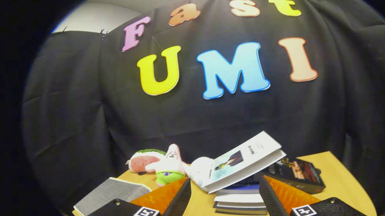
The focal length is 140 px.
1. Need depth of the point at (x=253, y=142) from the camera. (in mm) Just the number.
373
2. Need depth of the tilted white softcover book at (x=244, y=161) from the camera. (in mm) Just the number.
305
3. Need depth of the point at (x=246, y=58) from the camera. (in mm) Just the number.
658
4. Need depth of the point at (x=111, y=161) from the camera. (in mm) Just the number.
972
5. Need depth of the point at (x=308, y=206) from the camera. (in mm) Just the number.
42
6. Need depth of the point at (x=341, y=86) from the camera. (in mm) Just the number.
451
